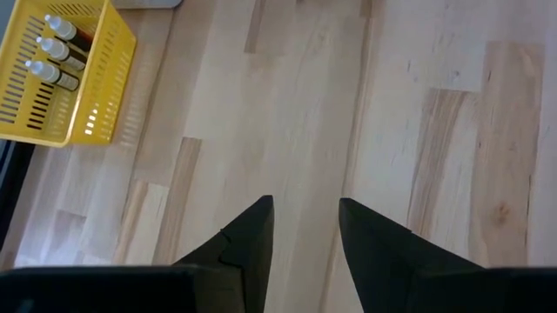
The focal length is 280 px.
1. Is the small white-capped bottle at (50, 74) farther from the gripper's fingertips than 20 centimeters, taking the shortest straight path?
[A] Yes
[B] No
[A]
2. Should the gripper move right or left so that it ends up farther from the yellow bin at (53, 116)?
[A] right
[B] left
[A]
